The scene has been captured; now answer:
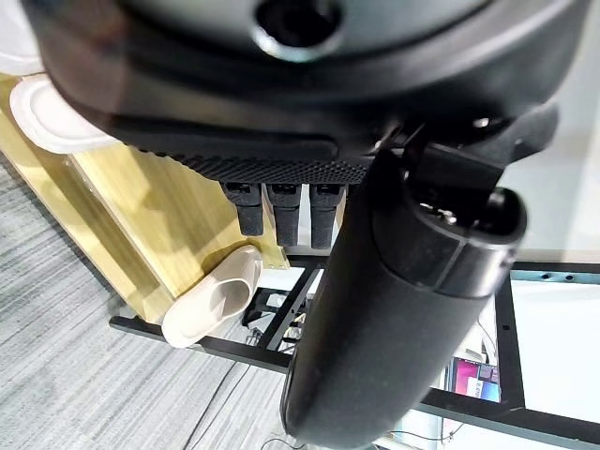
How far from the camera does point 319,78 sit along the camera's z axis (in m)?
0.048

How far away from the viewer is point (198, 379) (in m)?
0.906

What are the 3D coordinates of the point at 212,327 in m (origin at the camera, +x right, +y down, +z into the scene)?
(-0.177, 0.159, 0.495)

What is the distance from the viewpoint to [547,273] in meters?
0.479

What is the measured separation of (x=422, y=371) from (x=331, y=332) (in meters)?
0.023

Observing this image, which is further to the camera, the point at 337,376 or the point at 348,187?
the point at 348,187

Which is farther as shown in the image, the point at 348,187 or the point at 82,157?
the point at 82,157

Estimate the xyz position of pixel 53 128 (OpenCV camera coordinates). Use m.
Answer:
(-0.286, -0.118, 0.309)

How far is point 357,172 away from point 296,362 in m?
0.059

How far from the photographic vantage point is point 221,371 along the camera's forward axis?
100.2 centimetres

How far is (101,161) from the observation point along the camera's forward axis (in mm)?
379

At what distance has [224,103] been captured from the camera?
5.2cm

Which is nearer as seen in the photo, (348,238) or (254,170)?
(348,238)

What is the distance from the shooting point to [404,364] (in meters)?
0.065

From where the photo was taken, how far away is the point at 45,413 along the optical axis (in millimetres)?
557

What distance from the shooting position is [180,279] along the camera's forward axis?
49.7cm

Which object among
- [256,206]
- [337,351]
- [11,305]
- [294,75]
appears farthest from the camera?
[11,305]

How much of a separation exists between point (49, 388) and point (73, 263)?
25.2 cm

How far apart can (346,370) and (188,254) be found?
50.8 cm

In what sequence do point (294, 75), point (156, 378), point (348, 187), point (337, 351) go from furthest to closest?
point (156, 378) > point (348, 187) > point (337, 351) > point (294, 75)

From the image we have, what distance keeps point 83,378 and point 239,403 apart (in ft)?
2.008

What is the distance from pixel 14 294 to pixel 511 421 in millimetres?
791

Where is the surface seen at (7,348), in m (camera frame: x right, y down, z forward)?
(-0.558, 0.203, 0.505)
